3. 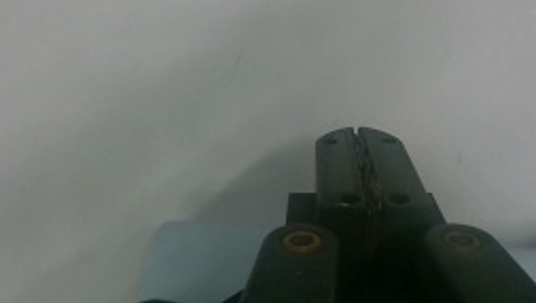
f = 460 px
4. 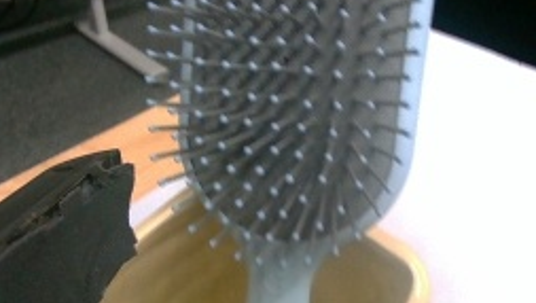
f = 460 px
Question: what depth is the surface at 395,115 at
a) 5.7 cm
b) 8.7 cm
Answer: b

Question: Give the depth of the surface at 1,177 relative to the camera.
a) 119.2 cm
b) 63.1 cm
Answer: a

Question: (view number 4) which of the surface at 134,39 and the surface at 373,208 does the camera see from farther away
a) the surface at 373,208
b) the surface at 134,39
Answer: b

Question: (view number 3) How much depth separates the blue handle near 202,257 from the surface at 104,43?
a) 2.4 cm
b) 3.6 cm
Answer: b

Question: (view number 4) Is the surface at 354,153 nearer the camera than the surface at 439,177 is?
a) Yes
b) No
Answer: a

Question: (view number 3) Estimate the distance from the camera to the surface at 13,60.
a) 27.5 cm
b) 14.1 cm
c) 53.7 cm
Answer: b

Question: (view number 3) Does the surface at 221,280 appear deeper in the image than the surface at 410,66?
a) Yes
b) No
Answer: b

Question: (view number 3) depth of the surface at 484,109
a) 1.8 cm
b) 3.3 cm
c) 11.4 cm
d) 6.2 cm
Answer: c

